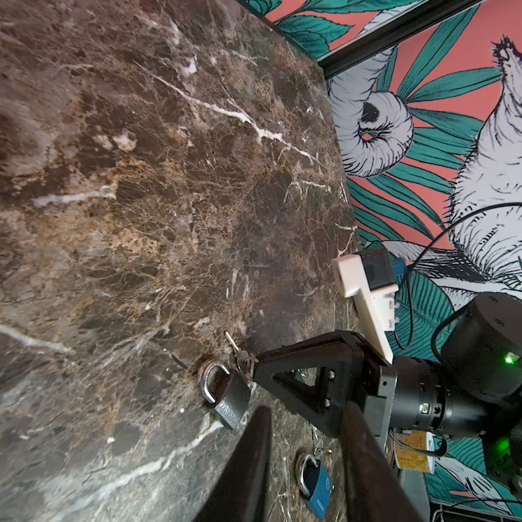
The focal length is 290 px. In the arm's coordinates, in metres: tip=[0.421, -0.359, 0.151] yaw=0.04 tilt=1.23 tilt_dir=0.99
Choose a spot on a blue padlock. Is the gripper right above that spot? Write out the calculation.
Blue padlock: at (312, 475)
Spot straight below the gripper: (88, 410)
Gap right in the picture ≈ 0.234 m
Gap up in the picture ≈ -0.070 m
Picture right, in the arm's axes = (cos(yaw), sin(yaw)) = (cos(0.04), sin(0.04)) = (0.999, 0.040)
Picture up, in the arm's axes = (-sin(yaw), cos(yaw)) = (-0.040, 0.999)
Move = gap right × picture right + gap up × picture up = 0.234 × (0.999, 0.040) + (-0.070) × (-0.040, 0.999) = (0.237, -0.061) m
New position = tip + move = (0.421, -0.359) + (0.237, -0.061) = (0.658, -0.420) m
Distance to move = √(0.237² + (-0.061)²) = 0.245 m
Lined up (within 0.02 m)? 0.245 ≥ 0.02, so no
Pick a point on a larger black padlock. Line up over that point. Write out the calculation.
Larger black padlock: at (229, 401)
Spot straight below the gripper: (88, 410)
Gap right in the picture ≈ 0.092 m
Gap up in the picture ≈ 0.001 m
Picture right, in the arm's axes = (cos(yaw), sin(yaw)) = (cos(0.04), sin(0.04)) = (0.999, 0.040)
Picture up, in the arm's axes = (-sin(yaw), cos(yaw)) = (-0.040, 0.999)
Move = gap right × picture right + gap up × picture up = 0.092 × (0.999, 0.040) + 0.001 × (-0.040, 0.999) = (0.092, 0.005) m
New position = tip + move = (0.421, -0.359) + (0.092, 0.005) = (0.513, -0.354) m
Distance to move = √(0.092² + 0.005²) = 0.092 m
Lined up to begin with (within 0.02 m)? 0.092 ≥ 0.02, so no
